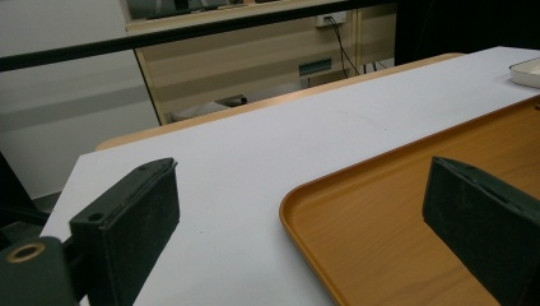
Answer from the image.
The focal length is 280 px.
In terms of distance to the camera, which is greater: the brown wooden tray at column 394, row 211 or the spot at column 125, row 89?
the spot at column 125, row 89
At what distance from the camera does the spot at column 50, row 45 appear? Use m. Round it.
1.07 m
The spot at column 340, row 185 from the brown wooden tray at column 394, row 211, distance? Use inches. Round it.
2 in
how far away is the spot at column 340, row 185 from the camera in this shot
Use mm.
241 mm
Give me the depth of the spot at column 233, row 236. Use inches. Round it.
8 in
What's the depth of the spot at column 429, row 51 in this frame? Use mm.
1338 mm
